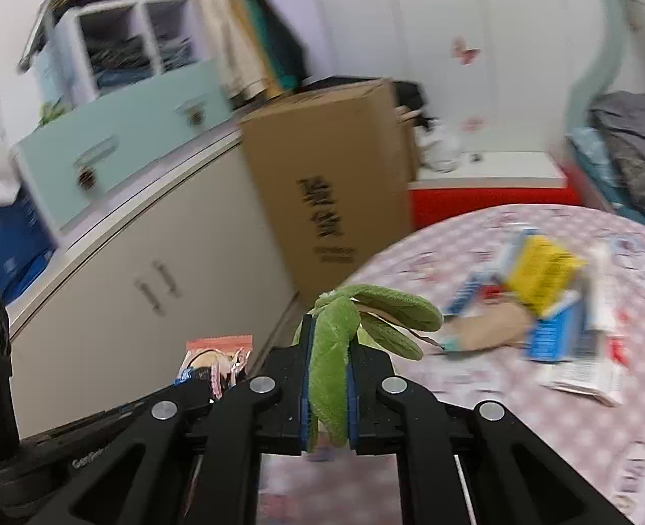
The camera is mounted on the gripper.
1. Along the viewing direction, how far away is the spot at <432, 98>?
It's roughly 1237 mm from the lens.
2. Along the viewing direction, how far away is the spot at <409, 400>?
It's roughly 73 mm from the lens.
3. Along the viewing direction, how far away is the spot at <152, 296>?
It's roughly 699 mm from the lens.
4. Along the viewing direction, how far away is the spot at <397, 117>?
It's roughly 981 mm from the lens.
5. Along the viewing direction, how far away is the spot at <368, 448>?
It's roughly 68 mm from the lens.
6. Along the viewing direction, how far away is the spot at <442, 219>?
It's roughly 1248 mm from the lens.
